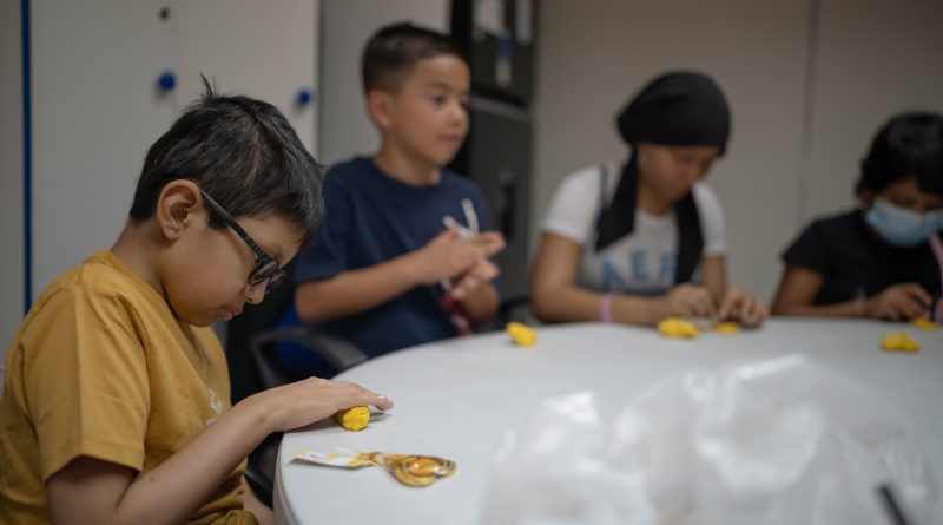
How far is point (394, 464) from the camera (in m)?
0.619
